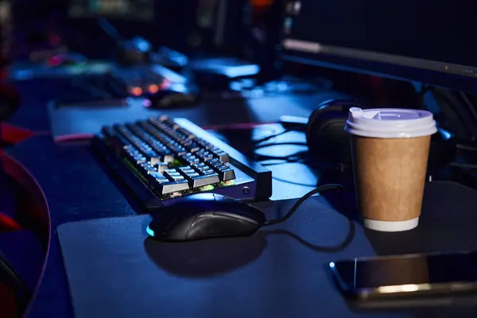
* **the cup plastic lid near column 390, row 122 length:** 0.086 m
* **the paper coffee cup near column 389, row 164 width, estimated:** 0.072 m
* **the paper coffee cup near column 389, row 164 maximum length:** 0.119 m
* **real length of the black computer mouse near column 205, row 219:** 0.113 m
